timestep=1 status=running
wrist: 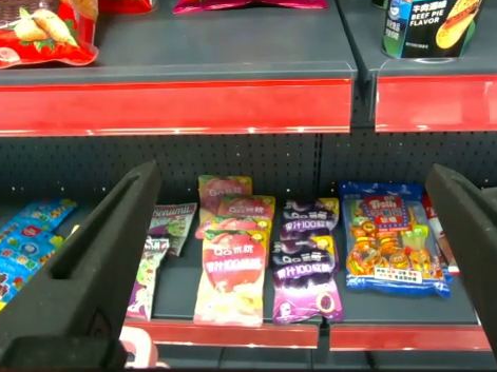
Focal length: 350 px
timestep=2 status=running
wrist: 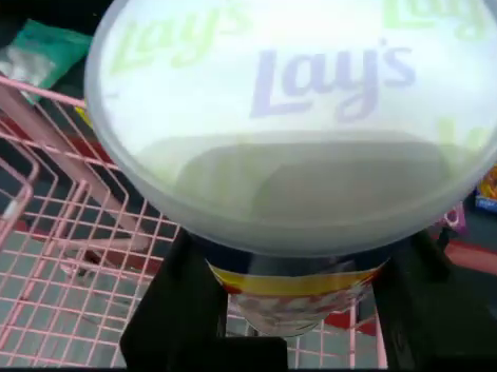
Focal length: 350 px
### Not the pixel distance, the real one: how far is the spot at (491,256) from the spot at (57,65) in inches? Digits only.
30.7

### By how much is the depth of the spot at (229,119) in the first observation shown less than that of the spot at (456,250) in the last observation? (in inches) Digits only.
9.8

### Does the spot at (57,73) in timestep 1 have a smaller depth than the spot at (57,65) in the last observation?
yes

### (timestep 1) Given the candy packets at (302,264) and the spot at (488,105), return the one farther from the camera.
candy packets at (302,264)

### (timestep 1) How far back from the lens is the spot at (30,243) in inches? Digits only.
26.5

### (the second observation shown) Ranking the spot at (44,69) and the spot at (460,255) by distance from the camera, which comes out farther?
spot at (44,69)

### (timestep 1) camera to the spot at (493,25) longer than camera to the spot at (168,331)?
no

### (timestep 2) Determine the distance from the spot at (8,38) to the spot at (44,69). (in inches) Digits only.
6.6

